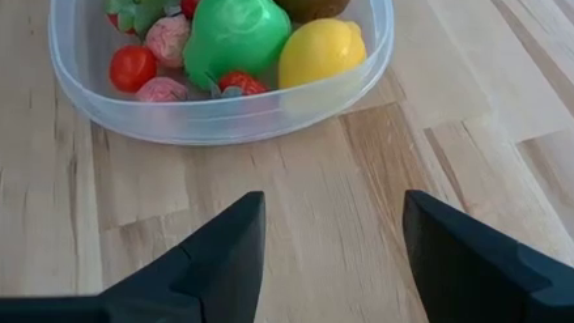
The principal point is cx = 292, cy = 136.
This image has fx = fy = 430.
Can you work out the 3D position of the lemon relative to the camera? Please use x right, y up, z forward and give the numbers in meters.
(0.011, 0.041, 0.206)
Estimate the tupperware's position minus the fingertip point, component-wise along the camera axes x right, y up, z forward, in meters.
(-0.126, 0.065, 0.101)
